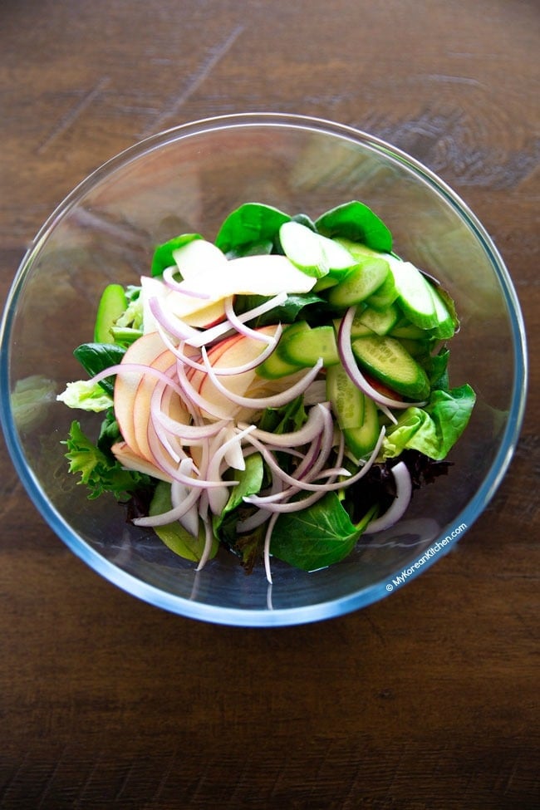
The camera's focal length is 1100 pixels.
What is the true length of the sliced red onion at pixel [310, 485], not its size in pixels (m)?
I'd put the sliced red onion at pixel [310, 485] at 0.068 m.
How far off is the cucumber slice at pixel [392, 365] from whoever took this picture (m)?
The cucumber slice at pixel [392, 365] sits about 0.520 m away.
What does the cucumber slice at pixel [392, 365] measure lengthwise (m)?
I make the cucumber slice at pixel [392, 365] about 0.043 m.
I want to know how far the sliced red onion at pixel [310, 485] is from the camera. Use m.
About 0.519 m from the camera.
